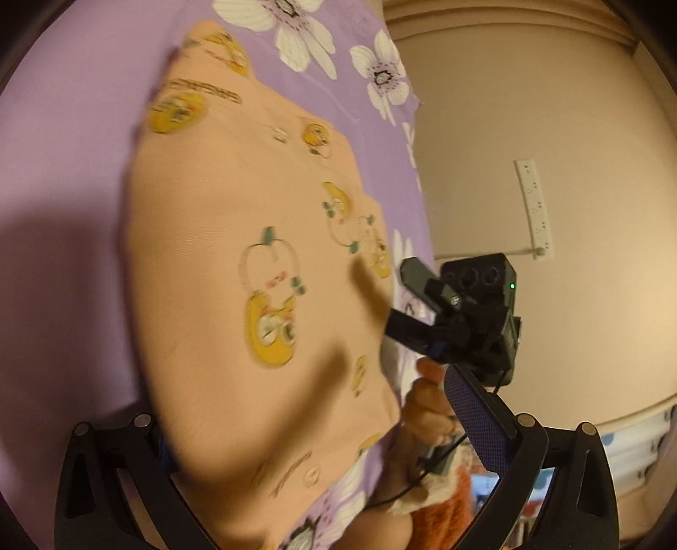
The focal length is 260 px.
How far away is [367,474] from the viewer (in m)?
0.214

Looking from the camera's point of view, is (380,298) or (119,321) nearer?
(119,321)

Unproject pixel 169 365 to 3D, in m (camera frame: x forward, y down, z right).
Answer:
(0.069, 0.024, -0.053)

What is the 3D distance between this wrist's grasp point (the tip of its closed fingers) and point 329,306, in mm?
27

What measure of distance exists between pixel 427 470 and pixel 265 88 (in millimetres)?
321

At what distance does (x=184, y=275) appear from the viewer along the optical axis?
75 millimetres

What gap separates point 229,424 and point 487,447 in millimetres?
95

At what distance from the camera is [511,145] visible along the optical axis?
83.7 cm

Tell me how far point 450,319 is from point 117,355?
17.6 centimetres

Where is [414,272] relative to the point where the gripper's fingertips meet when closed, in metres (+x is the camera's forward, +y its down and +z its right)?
(0.009, -0.044, 0.042)

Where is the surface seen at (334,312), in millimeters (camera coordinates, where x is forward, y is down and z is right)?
(142, 13, -1)

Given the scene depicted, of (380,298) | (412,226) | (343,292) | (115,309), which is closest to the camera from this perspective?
(115,309)

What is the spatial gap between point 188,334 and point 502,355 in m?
0.186

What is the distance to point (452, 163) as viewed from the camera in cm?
97.2

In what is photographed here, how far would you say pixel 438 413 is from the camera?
0.642ft

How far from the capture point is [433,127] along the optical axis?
976mm

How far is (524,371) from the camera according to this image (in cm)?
94.0

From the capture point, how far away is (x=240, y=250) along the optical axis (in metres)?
0.092

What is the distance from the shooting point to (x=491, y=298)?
0.205m

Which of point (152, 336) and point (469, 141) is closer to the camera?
point (152, 336)

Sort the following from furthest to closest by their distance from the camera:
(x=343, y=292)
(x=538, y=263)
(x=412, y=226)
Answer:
(x=538, y=263) → (x=412, y=226) → (x=343, y=292)

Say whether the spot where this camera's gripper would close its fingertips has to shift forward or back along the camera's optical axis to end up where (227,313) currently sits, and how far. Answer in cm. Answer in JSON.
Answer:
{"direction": "back", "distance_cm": 4.4}

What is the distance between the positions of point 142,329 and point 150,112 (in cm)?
8.1

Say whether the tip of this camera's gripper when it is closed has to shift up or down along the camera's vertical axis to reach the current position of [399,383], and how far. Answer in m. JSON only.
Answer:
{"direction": "down", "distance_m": 0.083}

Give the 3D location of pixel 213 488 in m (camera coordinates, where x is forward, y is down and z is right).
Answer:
(0.069, 0.075, -0.046)

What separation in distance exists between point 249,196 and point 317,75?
0.667 ft

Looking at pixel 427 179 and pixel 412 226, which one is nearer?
pixel 412 226
